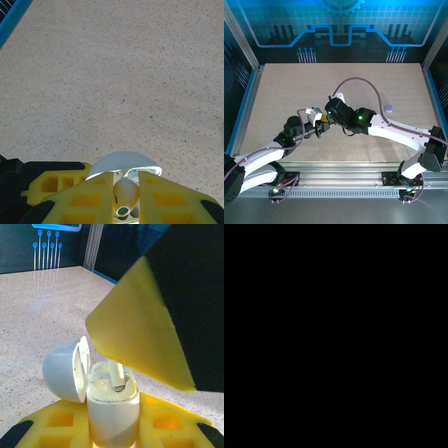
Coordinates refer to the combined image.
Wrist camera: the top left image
The distance from the spot at (138,134) to the earbud at pixel (125,194) is 24.0 centimeters.
The distance from the spot at (87,53) to the spot at (29,146) is 23.9 centimeters.
The distance from the spot at (169,123) to the spot at (66,96) is 22.1 centimeters.
The distance from the spot at (4,214) to the spot at (20,196) is 1.9 centimeters.
